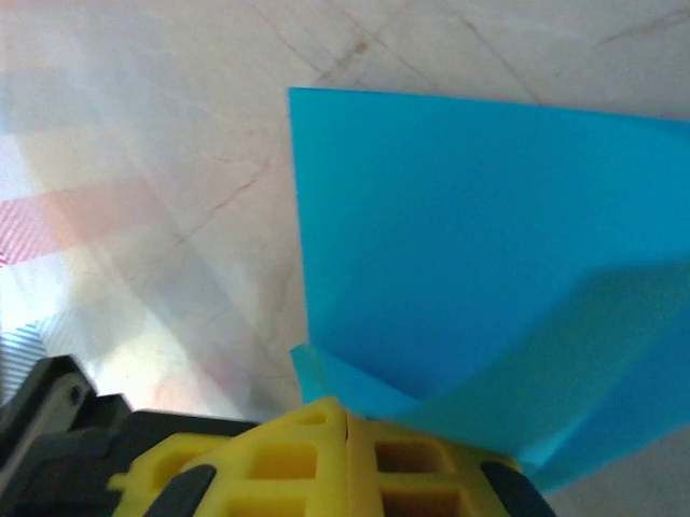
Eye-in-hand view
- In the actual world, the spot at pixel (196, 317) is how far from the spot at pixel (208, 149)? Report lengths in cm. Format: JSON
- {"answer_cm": 6.9}
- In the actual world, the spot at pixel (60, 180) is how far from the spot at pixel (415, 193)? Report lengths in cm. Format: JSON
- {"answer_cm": 22.7}
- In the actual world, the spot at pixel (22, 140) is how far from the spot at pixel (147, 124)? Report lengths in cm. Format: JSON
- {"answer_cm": 18.2}
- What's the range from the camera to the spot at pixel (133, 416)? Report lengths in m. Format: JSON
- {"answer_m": 0.116}
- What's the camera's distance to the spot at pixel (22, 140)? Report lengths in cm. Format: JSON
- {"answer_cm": 25.3}
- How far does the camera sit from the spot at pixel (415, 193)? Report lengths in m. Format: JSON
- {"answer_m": 0.065}
